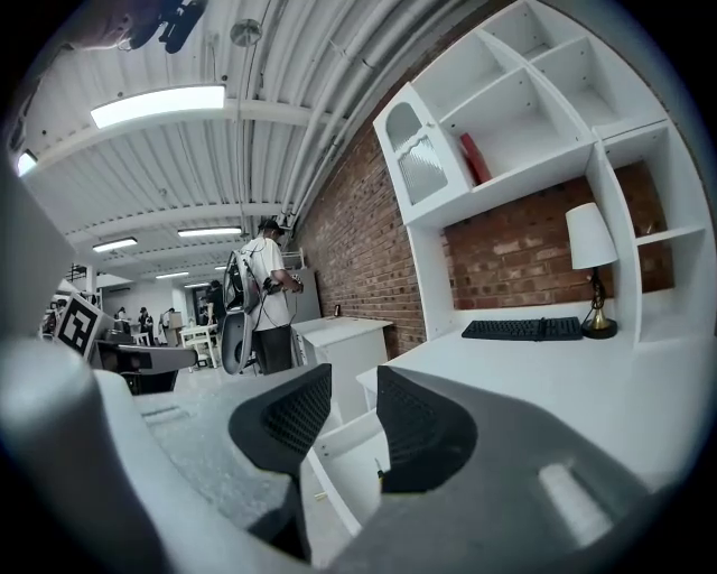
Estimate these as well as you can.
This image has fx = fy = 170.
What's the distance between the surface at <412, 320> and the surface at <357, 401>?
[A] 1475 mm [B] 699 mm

B

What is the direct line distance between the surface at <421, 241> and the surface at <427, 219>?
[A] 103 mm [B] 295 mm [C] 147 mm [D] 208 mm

A

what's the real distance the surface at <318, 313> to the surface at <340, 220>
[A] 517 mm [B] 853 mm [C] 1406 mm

C

